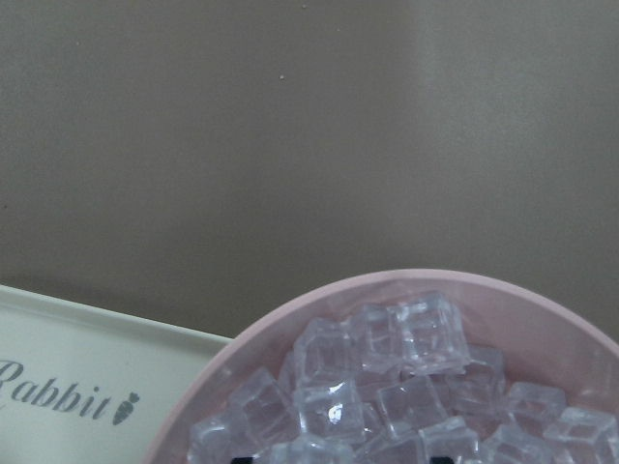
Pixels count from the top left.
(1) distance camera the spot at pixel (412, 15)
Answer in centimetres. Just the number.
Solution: 31.5
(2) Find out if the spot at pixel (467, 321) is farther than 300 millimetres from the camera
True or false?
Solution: false
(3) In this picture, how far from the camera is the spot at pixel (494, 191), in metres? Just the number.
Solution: 0.284
